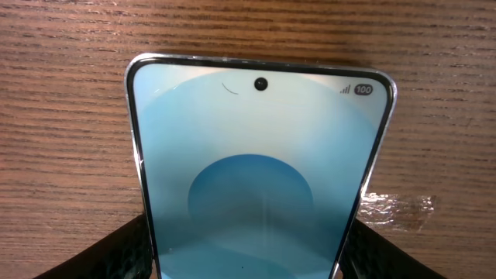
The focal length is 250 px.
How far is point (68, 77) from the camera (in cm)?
7.1
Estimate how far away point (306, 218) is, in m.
0.08
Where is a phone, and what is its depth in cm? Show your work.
Location: (259, 132)
Edges: (136, 164), (368, 179)
Size in pixels = √((368 - 136)² + (179 - 164)²) = 232 px
Real size ≈ 6.8 cm
Distance = focal length · real size / size in pixels = 250 · 6.8 / 232 = 7.3 cm
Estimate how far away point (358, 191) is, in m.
0.08
